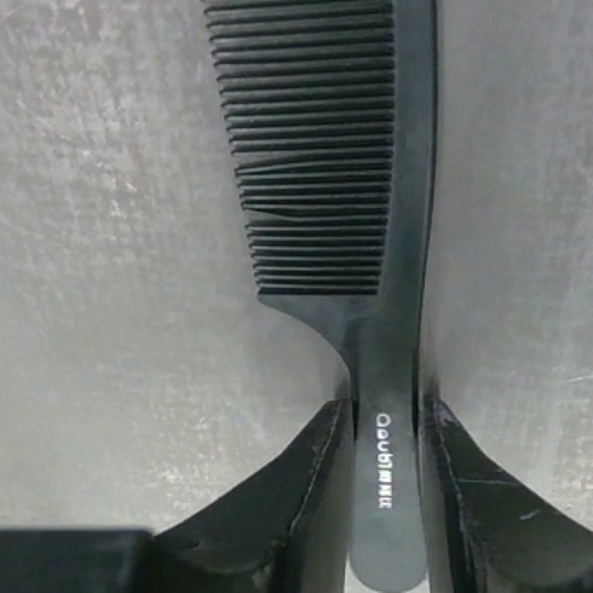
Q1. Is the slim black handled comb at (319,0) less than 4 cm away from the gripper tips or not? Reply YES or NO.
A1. NO

